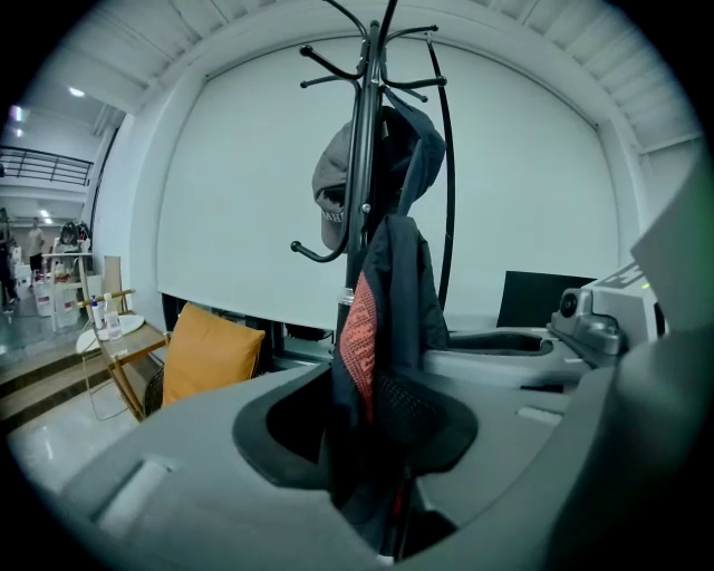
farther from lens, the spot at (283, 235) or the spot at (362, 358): the spot at (283, 235)
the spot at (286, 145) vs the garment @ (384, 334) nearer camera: the garment @ (384, 334)
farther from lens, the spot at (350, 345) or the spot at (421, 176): the spot at (421, 176)
